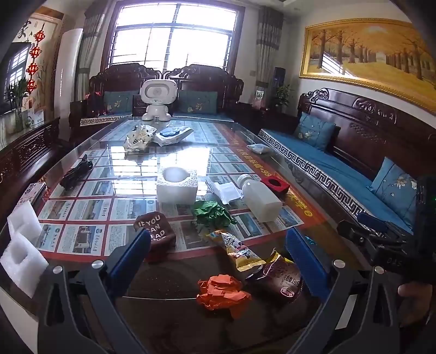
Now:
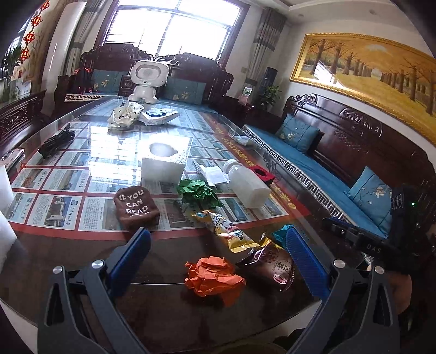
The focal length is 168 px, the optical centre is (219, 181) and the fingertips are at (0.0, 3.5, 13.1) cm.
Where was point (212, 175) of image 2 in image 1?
[227, 192]
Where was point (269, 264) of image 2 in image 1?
[278, 278]
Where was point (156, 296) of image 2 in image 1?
[175, 310]
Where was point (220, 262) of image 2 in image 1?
[227, 280]
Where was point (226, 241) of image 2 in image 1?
[234, 260]
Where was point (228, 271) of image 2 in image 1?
[234, 288]
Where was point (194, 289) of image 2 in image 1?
[204, 304]
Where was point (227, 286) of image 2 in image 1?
[232, 302]
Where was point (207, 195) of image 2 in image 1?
[219, 215]
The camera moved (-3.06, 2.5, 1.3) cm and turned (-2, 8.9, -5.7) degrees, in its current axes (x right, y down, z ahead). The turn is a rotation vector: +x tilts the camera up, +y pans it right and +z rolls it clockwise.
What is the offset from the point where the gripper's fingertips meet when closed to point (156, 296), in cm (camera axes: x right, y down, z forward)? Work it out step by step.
Same point in image 1: (175, 310)
Lens distortion: too large to triangulate
Depth by eye ≈ 14.5 cm
Right of the camera ≈ -7.0 cm
Down from the camera ≈ 12.8 cm
From the fingertips = (right, down, depth) − fingertips = (-7.0, 12.8, 14.5) − (0.0, 3.5, 13.1) = (-7.0, 9.3, 1.4) cm
Between the fingers? no
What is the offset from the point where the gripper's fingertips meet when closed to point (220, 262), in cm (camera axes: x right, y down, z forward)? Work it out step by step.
Same point in image 1: (227, 280)
Lens distortion: significant, but it mostly cancels in the depth
Without the rotation = (227, 280) rotated by (2, -8.9, 5.7) degrees = (191, 272)
Shift in x = 191 − 220 = -29 px
Pixels from centre = 191 − 219 = -28 px
Depth = (focal length × move right − pixels from centre × move ahead) / shift = (168 × (-3.06) − (-28) × 1.3) / (-29) = (-514.08 − (-36.4)) / (-29) = -477.68 / (-29) = 16.5 cm
Right of the camera ≈ 0.1 cm
Down from the camera ≈ 8.5 cm
From the fingertips = (right, down, depth) − fingertips = (0.1, 8.5, 16.5) − (0.0, 3.5, 13.1) = (0.1, 5.0, 3.4) cm
Between the fingers? no
